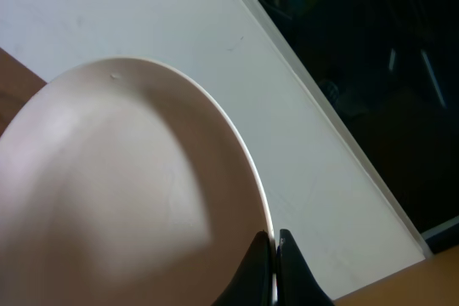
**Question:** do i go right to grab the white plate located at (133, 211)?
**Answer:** No.

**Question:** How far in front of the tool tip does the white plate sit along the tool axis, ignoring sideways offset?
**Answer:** Approx. 3.8 cm.

